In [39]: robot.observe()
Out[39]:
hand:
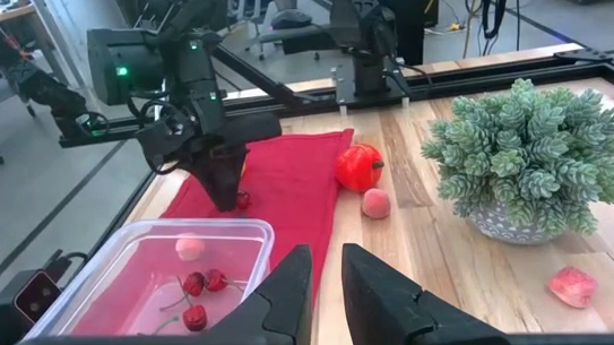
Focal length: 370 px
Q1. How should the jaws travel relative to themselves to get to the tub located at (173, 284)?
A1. 13.6 cm left, then 17.0 cm down, then 23.3 cm forward.

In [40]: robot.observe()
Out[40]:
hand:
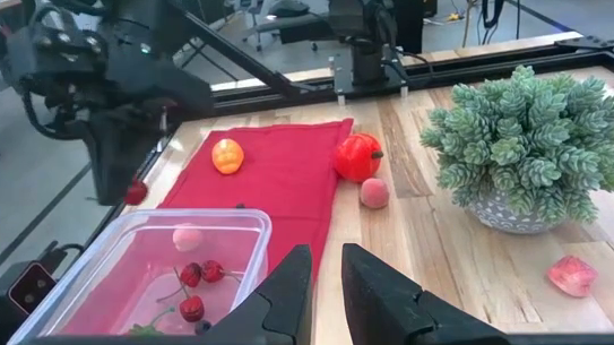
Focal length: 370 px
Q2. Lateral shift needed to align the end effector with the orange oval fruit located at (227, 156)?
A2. 10.0 cm left.

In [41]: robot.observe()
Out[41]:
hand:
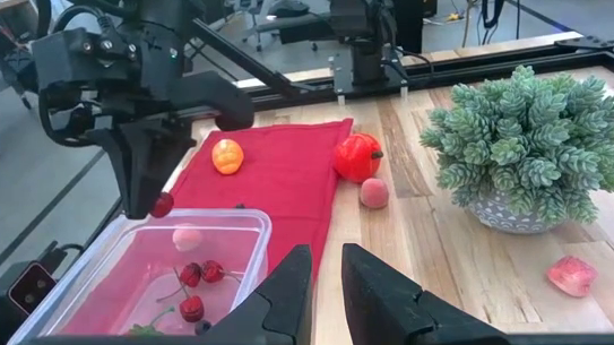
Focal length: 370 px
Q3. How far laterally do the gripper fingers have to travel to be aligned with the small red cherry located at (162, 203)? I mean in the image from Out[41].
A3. 12.1 cm left.

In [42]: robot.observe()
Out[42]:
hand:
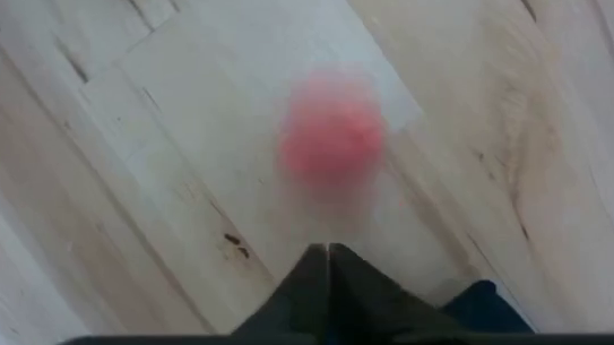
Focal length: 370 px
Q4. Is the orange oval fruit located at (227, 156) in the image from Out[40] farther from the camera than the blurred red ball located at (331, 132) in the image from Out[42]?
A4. Yes.

